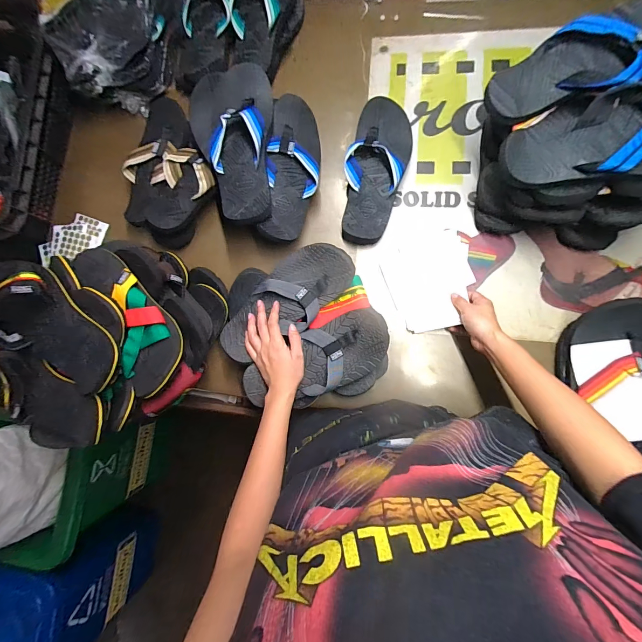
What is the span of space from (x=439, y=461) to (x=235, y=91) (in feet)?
2.159

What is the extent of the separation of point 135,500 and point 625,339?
144.4cm

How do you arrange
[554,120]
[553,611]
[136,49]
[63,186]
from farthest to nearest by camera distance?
[63,186], [136,49], [554,120], [553,611]

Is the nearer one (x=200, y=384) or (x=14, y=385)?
(x=14, y=385)

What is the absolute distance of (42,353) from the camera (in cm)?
46.0

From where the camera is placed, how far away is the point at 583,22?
1.398ft

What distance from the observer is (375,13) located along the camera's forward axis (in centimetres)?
68.0

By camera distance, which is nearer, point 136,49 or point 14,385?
point 14,385

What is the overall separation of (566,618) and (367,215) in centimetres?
56.9

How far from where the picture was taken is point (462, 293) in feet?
1.888

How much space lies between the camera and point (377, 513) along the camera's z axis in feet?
0.670

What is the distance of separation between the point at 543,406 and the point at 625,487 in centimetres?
10.0

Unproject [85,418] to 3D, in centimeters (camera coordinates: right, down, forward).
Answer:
(-33.6, 13.9, 45.6)

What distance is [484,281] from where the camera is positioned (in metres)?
0.581

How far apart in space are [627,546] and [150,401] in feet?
1.723

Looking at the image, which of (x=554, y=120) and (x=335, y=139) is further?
(x=335, y=139)

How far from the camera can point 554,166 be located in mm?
430

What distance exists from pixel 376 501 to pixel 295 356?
30.7 centimetres

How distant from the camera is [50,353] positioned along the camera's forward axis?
0.458 metres

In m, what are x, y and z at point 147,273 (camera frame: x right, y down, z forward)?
(-0.284, -0.077, 0.524)

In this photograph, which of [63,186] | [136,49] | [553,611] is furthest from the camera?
[63,186]

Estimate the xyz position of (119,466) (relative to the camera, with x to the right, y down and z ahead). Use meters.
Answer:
(-0.662, 0.477, 1.049)

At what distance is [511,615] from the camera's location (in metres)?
0.145
